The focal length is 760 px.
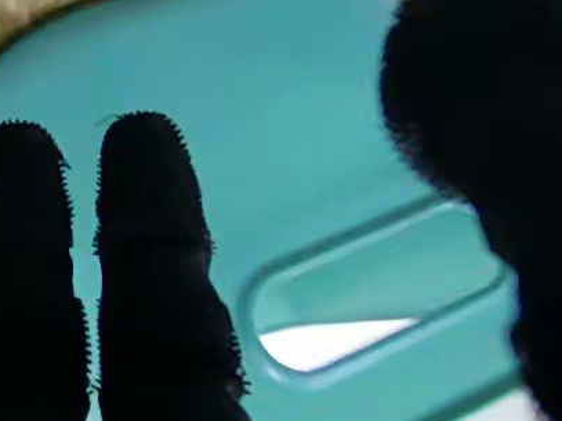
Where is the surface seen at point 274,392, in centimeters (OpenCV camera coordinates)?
(-0.3, 4.7, 20.6)

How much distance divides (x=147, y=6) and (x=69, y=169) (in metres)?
0.06

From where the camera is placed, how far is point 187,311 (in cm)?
10.2

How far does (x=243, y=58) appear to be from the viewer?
0.23 meters

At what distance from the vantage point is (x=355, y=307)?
22.0 cm

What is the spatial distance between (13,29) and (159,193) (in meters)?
0.14

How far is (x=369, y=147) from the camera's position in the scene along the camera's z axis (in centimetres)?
24.0

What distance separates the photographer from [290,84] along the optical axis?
0.24 meters

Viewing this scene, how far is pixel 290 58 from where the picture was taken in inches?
9.46

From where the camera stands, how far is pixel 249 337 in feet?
0.68

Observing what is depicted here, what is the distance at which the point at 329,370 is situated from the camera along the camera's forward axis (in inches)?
8.39

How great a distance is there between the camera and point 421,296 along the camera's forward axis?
0.23 meters

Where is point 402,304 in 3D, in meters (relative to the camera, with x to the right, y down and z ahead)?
(0.030, 0.025, 0.226)

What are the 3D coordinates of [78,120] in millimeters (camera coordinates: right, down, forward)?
(-58, -26, 214)
